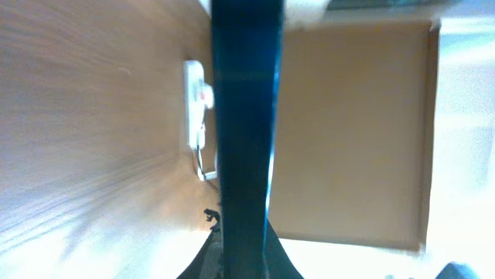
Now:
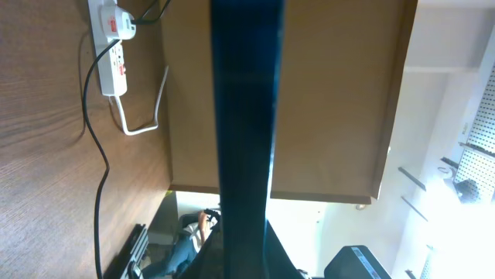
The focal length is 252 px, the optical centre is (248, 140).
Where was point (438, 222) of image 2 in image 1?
out of view
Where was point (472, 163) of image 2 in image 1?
out of view
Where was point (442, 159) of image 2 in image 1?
out of view
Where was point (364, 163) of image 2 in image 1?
[406, 209]
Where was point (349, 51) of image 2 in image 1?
[379, 106]
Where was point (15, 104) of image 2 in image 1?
[153, 150]
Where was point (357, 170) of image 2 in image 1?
[400, 216]
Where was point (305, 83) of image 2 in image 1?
[341, 134]
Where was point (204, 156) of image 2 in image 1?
hidden
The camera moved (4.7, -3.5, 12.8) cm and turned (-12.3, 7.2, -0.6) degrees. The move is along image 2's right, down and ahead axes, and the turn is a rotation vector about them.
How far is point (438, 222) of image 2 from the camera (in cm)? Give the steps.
In image 1: out of view, so can't triangulate
Estimated depth ≈ 237.7 cm
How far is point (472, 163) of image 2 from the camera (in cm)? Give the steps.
In image 1: out of view, so can't triangulate
Estimated depth ≈ 208.2 cm
